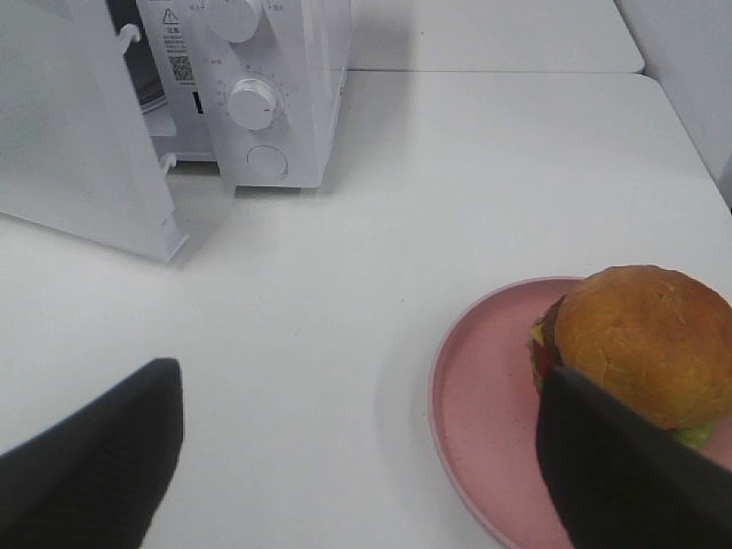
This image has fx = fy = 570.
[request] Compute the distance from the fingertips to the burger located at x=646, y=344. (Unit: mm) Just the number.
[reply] 227
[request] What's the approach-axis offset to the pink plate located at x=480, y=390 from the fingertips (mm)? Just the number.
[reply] 217
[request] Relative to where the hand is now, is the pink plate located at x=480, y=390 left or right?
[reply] right
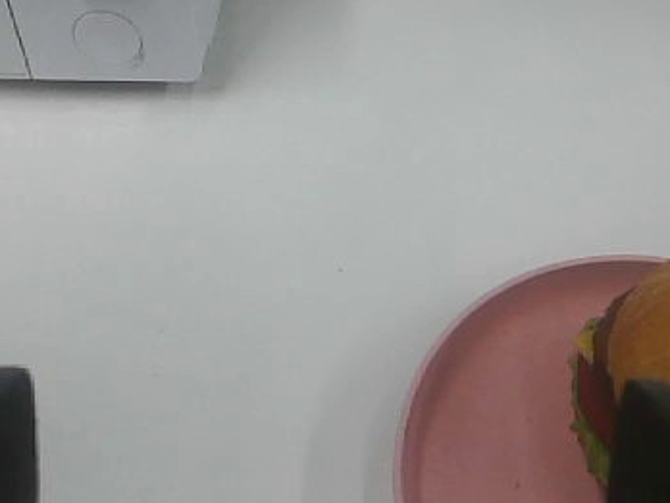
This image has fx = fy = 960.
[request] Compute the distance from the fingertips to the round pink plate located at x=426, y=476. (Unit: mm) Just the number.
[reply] 265
